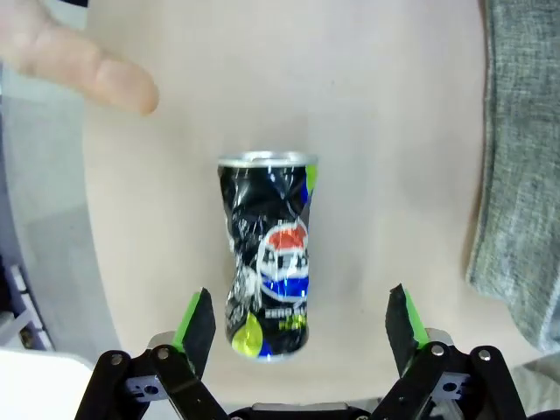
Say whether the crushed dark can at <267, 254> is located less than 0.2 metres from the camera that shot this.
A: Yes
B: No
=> A: Yes
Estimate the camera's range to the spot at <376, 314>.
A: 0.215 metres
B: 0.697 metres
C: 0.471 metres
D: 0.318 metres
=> A: 0.215 metres
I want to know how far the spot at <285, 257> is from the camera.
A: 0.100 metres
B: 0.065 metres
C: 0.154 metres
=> C: 0.154 metres
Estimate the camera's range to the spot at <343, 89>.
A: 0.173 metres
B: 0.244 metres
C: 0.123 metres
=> A: 0.173 metres
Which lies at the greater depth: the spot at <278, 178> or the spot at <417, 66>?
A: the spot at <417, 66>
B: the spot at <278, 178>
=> A: the spot at <417, 66>
